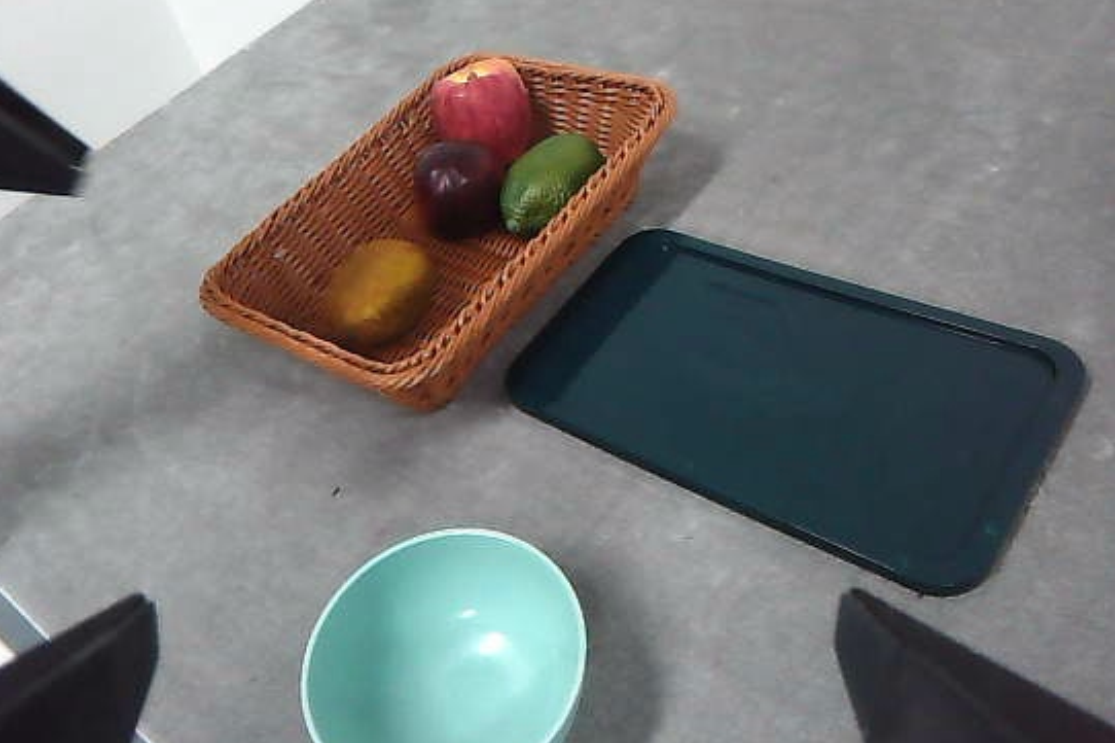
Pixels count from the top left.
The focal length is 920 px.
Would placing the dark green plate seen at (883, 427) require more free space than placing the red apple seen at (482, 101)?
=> yes
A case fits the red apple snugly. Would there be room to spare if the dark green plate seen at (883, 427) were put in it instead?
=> no
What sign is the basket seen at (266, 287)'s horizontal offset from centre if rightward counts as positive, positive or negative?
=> negative
